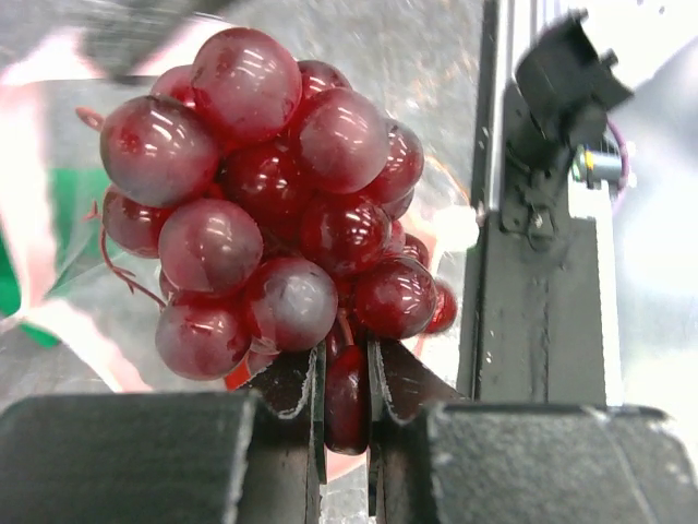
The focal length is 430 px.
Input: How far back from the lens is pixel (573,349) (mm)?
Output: Roughly 394 mm from the viewpoint.
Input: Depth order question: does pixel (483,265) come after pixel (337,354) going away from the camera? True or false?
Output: True
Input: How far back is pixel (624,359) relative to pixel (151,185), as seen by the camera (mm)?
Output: By about 303 mm.
